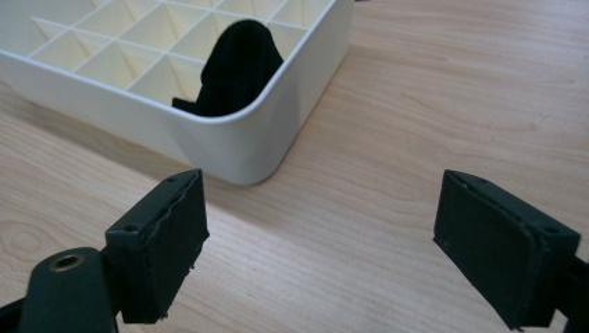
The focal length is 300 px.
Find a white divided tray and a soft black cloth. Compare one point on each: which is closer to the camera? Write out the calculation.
White divided tray: at (100, 57), depth ~ 24.5 cm
Soft black cloth: at (243, 61), depth ~ 17.7 cm
Compare the depths: 17.7 < 24.5
Answer: soft black cloth
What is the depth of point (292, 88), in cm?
18.6
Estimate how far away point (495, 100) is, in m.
0.240
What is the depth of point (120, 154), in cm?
24.3
